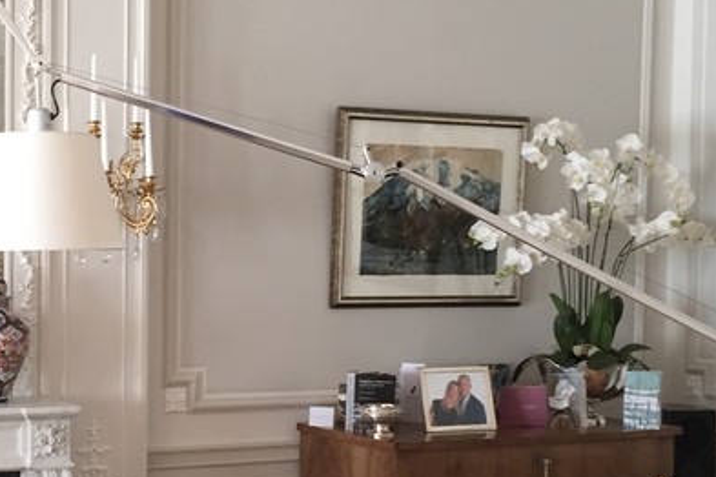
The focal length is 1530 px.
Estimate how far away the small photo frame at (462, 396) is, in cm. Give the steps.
Edge pixels: (421, 400), (494, 400)
Real size ≈ 24.5 cm
Size in pixels = 494 - 421 = 73 px
Distance from the camera = focal length * real size / size in pixels = 1530 * 24.5 / 73 = 513.5 cm
